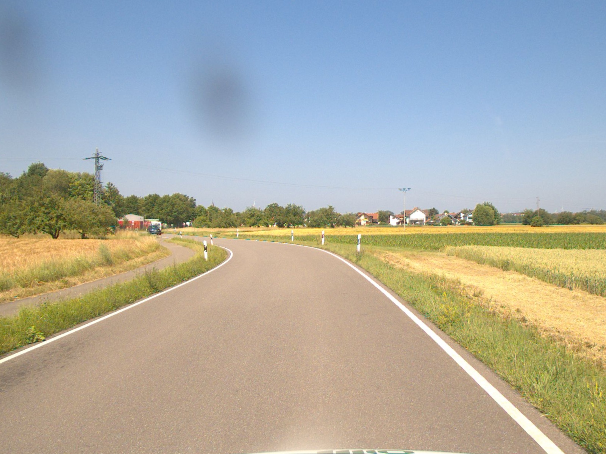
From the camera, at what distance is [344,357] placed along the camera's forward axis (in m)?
6.99

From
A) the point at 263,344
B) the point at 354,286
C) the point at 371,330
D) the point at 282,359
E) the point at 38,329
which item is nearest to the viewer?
the point at 282,359

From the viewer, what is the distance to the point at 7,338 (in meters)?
8.83

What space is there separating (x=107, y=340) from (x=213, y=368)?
2.77 meters

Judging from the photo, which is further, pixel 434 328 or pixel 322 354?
pixel 434 328

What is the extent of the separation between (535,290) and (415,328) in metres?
12.2

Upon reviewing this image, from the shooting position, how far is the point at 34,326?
31.4 feet

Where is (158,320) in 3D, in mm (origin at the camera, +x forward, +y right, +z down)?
(10730, -2498, 1538)

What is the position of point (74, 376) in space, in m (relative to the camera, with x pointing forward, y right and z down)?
(6.75, -2.47, 1.54)

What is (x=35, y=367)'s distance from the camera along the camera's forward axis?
23.7 ft

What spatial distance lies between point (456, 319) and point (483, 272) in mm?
19366

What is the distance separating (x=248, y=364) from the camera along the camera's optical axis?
6770 millimetres

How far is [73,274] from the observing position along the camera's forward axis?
2404 centimetres

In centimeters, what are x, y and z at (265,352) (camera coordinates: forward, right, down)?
(739, -45, 144)

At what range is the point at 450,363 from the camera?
657 centimetres

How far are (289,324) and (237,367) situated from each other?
2.85m

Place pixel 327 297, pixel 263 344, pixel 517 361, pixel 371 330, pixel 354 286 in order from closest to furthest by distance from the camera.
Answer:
pixel 517 361
pixel 263 344
pixel 371 330
pixel 327 297
pixel 354 286

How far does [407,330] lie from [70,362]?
4.43 meters

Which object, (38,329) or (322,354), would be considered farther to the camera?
(38,329)

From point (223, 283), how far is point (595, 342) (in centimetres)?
1056

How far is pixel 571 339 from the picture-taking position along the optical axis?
31.2 feet

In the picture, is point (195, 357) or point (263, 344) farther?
point (263, 344)

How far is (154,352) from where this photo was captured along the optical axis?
7.87m
